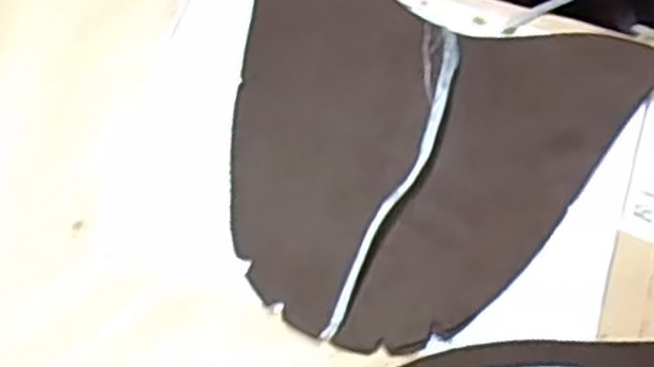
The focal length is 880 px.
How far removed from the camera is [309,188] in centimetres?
53.9

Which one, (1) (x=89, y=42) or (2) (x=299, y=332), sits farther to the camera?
(1) (x=89, y=42)

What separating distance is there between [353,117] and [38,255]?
20.5 centimetres

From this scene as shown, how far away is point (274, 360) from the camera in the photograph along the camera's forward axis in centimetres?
50.6

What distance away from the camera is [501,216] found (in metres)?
0.533

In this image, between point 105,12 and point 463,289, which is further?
point 105,12

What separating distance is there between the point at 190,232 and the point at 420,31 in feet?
0.624

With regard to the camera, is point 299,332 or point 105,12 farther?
point 105,12

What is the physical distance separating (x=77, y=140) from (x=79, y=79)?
4.2 cm

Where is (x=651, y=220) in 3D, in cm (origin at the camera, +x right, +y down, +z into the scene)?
(19.6, 2.2, 53.2)

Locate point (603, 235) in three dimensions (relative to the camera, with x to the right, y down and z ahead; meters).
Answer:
(0.167, 0.031, 0.530)

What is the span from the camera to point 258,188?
1.775ft

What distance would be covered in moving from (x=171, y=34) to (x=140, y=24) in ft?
0.074

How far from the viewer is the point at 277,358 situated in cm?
50.6

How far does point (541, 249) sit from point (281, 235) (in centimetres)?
15.5

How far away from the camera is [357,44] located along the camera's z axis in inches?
22.13

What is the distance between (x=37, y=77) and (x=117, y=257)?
134 millimetres

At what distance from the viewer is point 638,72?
550 millimetres

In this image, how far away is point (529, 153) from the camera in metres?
0.544

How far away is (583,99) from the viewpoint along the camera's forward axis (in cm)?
55.0

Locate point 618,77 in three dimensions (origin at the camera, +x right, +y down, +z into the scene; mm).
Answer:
(184, -67, 551)
